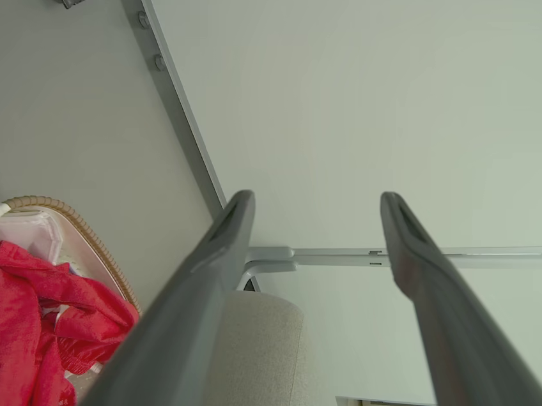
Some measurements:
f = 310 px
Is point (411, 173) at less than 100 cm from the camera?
yes

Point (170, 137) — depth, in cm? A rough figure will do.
roughly 79 cm

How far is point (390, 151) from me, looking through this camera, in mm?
roughly 677 mm

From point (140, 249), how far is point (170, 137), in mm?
roughly 276 mm

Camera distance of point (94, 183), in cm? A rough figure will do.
roughly 59 cm

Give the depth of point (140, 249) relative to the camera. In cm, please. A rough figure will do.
roughly 70 cm

